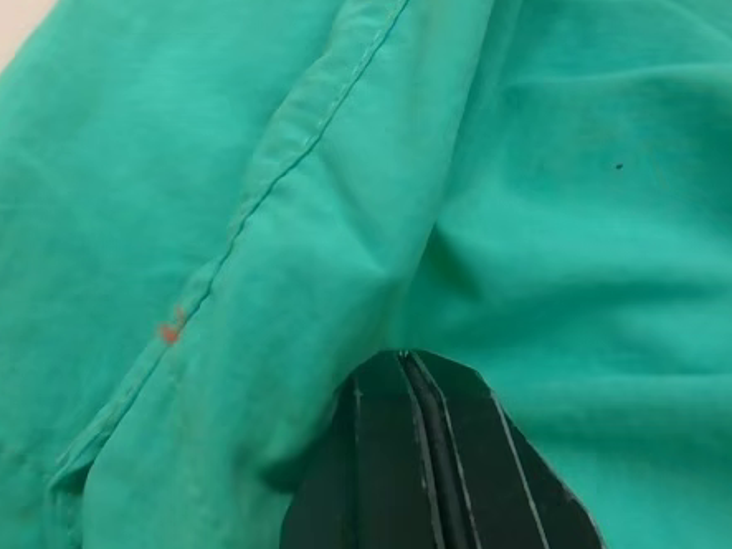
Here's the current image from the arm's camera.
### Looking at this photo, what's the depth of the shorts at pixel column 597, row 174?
Looks like 4.1in.

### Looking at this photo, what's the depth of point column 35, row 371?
Looks like 3.3in.

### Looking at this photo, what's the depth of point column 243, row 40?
Looks like 4.3in.

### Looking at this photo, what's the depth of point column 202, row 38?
Looks like 4.2in.

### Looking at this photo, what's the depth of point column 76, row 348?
Looks like 3.3in.

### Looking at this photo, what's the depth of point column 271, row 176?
Looks like 3.4in.

